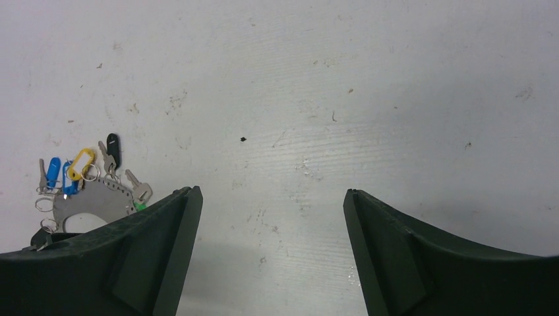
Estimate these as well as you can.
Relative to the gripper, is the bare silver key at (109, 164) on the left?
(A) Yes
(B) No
A
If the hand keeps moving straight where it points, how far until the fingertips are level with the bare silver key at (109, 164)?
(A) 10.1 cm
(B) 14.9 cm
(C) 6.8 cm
B
